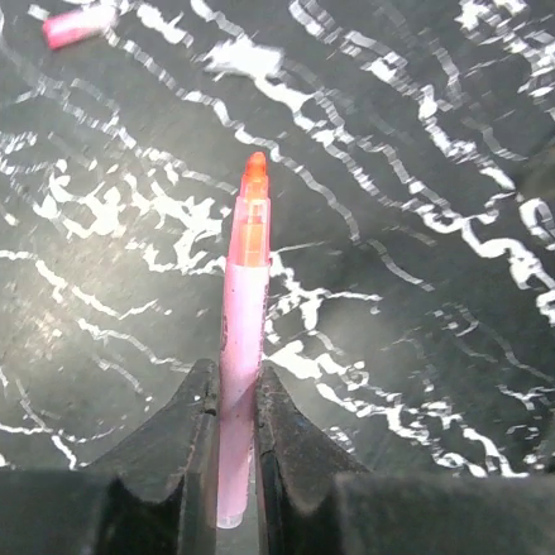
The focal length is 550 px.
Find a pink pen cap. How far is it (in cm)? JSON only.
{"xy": [60, 25], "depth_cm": 29.3}
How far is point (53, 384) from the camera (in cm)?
28.0
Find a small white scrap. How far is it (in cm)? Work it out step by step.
Position in the image: (238, 57)
Edge pixels: (209, 52), (282, 63)
Apparent size = sqrt((282 - 209)**2 + (63 - 52)**2) = 74 px
Actual size ~ 4.5 cm
Distance = focal length * actual size / apparent size = 550 * 4.5 / 74 = 33.4 cm
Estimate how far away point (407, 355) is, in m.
0.344
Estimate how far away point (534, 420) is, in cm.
36.9
